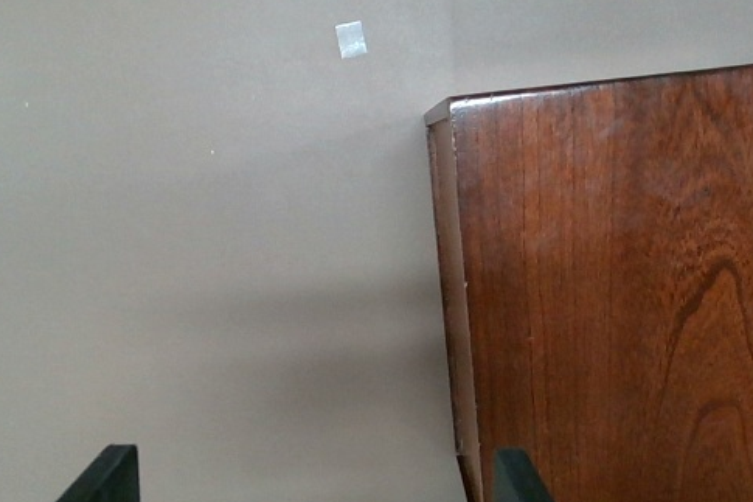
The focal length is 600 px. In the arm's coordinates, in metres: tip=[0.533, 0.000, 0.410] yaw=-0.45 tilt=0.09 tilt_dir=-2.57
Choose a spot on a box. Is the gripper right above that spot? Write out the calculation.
Box: at (662, 320)
Spot straight below the gripper: (365, 227)
Error right in the image ≈ 0.187 m
Error up in the image ≈ -0.028 m
Image right, in the arm's axes = (cos(yaw), sin(yaw)) = (cos(-0.45), sin(-0.45)) = (0.900, -0.435)
Image up, in the arm's axes = (-sin(yaw), cos(yaw)) = (0.435, 0.900)
Move = error right × image right + error up × image up = 0.187 × (0.900, -0.435) + (-0.028) × (0.435, 0.900) = (0.156, -0.107) m
Target = tip + move = (0.533, 0.000) + (0.156, -0.107) = (0.689, -0.107) m
Distance to move = √(0.156² + (-0.107)²) = 0.189 m
Lined up (within 0.02 m)? 0.189 ≥ 0.02, so no
